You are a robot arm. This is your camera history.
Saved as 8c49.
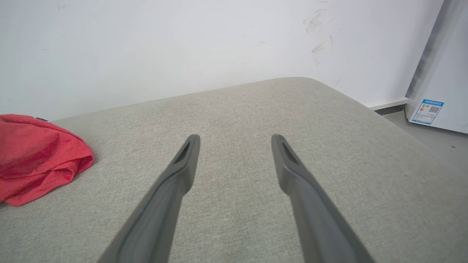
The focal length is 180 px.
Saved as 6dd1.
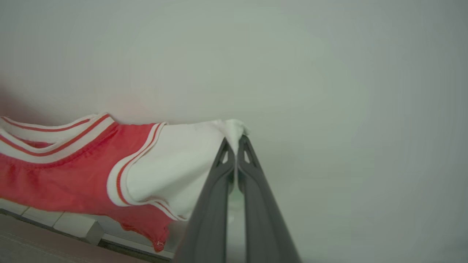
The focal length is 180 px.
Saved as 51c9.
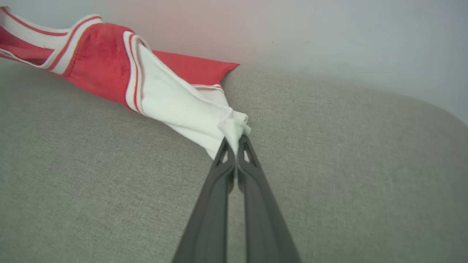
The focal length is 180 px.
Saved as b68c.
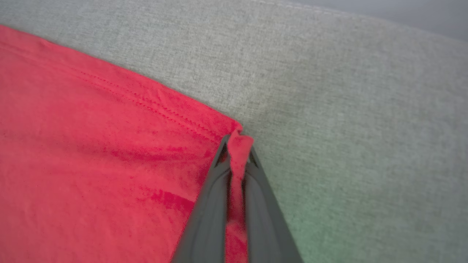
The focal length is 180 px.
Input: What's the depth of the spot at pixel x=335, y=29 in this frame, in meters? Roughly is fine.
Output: approx. 0.11 metres
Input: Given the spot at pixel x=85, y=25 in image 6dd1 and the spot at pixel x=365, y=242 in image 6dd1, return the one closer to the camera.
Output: the spot at pixel x=85, y=25 in image 6dd1
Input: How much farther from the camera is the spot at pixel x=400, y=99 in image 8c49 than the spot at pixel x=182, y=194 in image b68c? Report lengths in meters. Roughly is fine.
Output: 0.73 metres
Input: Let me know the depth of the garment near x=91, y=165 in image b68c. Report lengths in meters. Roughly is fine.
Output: approx. 0.11 metres
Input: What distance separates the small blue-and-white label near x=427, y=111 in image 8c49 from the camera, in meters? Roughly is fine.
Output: approx. 0.71 metres
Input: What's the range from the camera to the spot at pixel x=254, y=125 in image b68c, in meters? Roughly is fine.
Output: approx. 0.11 metres
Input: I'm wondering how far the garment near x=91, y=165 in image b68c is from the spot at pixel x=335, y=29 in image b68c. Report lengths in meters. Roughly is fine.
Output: approx. 0.17 metres
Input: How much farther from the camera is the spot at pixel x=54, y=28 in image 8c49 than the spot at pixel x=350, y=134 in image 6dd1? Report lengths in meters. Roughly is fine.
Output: 0.29 metres
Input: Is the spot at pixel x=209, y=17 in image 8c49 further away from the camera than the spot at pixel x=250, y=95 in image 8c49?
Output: yes
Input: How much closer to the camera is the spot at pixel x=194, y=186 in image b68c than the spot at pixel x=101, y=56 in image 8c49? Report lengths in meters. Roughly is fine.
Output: 0.43 metres
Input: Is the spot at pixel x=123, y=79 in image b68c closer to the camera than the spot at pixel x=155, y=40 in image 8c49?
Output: yes
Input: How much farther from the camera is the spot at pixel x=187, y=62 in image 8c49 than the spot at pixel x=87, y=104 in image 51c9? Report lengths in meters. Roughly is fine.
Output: 0.35 metres
